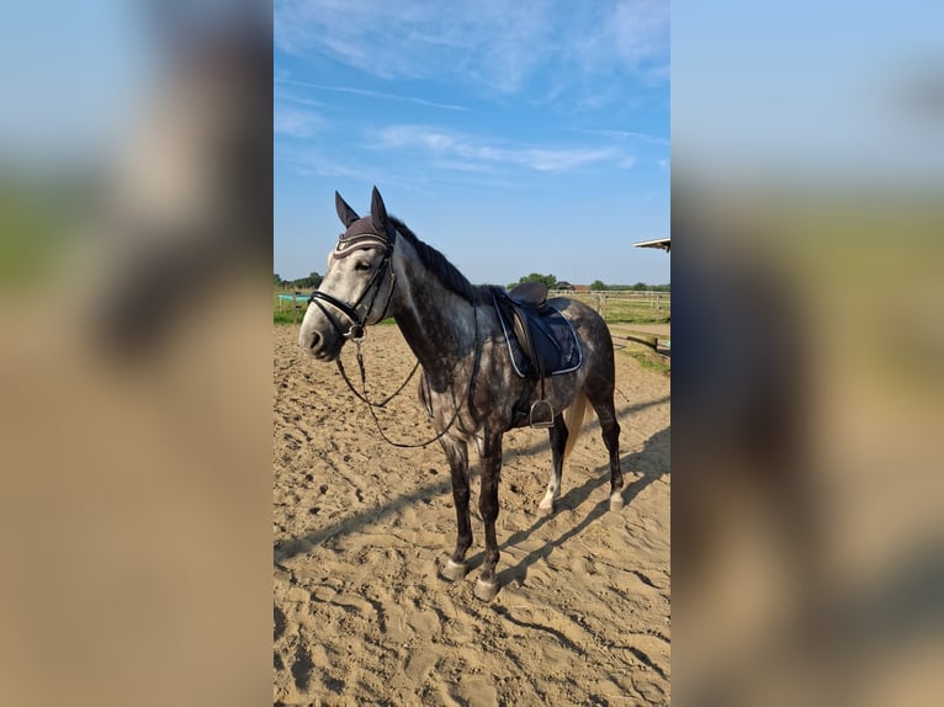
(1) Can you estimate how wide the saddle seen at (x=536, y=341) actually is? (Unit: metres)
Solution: 0.39
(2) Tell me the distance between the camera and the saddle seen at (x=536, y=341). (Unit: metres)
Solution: 3.30
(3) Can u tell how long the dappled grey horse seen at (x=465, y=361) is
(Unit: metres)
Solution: 2.16
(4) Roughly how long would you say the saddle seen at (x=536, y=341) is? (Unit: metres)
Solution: 0.85
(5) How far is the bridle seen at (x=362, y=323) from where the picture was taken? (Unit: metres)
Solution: 2.41
